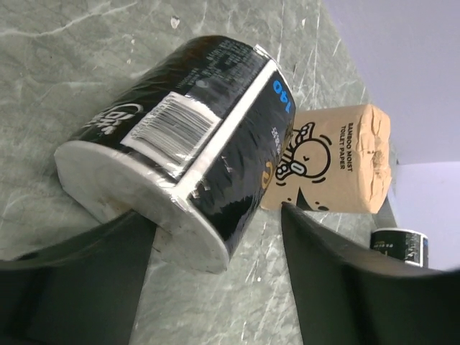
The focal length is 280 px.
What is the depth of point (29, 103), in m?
0.15
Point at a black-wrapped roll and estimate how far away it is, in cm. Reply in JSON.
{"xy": [184, 151], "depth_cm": 11.0}
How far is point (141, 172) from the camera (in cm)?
10.1
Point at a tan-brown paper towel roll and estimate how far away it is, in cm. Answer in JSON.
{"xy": [333, 169], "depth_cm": 23.2}
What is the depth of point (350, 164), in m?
0.22
